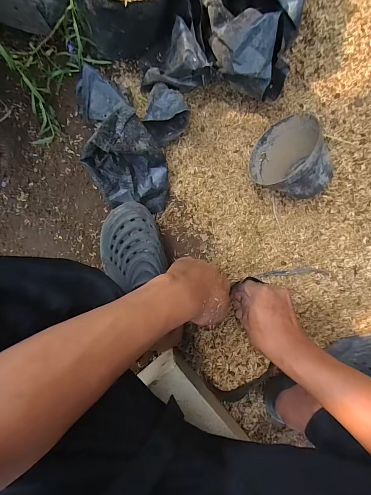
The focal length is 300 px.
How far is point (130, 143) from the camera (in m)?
0.480
